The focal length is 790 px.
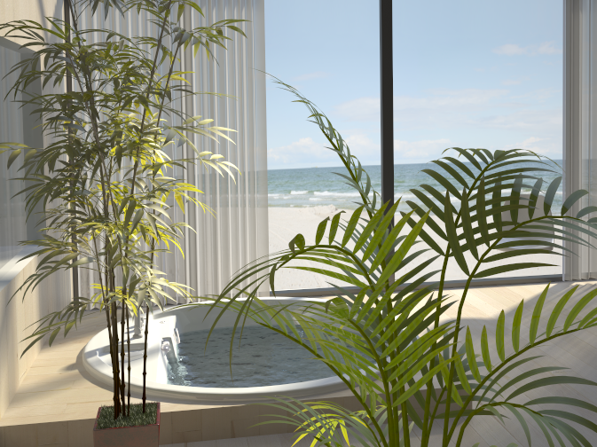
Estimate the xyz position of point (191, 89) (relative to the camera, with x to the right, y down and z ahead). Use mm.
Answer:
(-675, -846, 4921)

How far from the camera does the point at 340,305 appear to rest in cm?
126

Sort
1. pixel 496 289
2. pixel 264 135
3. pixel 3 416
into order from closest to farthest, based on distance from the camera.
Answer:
pixel 3 416
pixel 264 135
pixel 496 289

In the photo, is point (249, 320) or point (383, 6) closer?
point (249, 320)

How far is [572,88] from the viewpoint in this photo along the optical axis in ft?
17.4

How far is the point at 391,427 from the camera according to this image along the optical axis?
1538 millimetres

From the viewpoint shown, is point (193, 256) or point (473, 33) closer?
point (193, 256)

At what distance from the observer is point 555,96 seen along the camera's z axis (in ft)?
49.8

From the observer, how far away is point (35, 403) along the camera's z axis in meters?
3.19

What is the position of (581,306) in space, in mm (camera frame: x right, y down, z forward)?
(533, 156, 1474)

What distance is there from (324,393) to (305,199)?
12568 millimetres

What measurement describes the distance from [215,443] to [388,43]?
309cm

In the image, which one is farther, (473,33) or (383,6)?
(473,33)

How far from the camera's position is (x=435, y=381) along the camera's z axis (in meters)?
3.29

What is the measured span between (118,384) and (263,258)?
8.50ft

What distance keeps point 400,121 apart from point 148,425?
13.5m

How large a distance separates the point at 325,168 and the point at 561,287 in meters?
10.4

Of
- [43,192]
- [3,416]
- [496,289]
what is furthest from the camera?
[496,289]

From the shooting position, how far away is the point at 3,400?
10.2 ft

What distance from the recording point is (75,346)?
3934 millimetres

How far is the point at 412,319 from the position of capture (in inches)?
68.1

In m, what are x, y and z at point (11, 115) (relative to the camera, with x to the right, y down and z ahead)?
(-1.26, -0.48, 3.48)

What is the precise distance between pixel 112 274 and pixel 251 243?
260 cm
